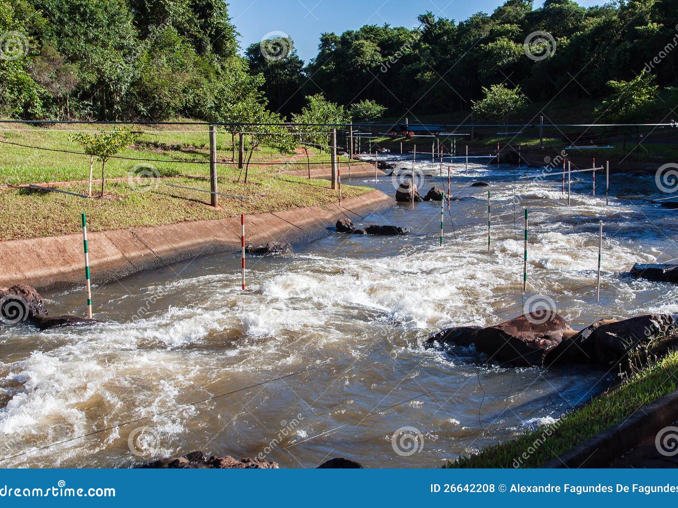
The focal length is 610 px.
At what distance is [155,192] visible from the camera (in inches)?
802

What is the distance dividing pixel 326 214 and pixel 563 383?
1551cm

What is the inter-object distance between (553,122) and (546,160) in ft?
49.3

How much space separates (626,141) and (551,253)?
100 ft

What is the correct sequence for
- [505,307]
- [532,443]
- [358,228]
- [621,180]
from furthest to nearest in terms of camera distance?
[621,180] → [358,228] → [505,307] → [532,443]

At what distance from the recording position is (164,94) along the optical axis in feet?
137

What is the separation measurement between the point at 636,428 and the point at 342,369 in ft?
16.1

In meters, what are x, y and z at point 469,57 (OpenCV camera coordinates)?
(15.45, -23.33, 71.98)

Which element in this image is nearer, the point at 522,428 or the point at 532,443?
the point at 532,443

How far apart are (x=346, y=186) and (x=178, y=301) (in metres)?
17.0

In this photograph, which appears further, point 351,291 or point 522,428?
point 351,291

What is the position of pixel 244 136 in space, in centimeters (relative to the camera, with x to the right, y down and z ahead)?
(-509, -635, 3284)

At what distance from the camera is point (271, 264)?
56.4ft

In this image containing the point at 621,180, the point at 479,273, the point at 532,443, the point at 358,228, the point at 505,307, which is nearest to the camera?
the point at 532,443

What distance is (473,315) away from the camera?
1271cm

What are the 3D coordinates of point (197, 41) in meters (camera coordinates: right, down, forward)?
(-12.86, -19.23, 55.04)

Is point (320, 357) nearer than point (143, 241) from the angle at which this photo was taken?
Yes

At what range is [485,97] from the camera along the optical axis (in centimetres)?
6991

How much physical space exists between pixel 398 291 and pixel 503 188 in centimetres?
2448

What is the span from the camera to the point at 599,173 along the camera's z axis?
42.2 meters

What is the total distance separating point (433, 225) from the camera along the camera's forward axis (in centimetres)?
2450

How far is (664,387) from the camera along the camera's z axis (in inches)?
284

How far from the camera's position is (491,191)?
34578 mm
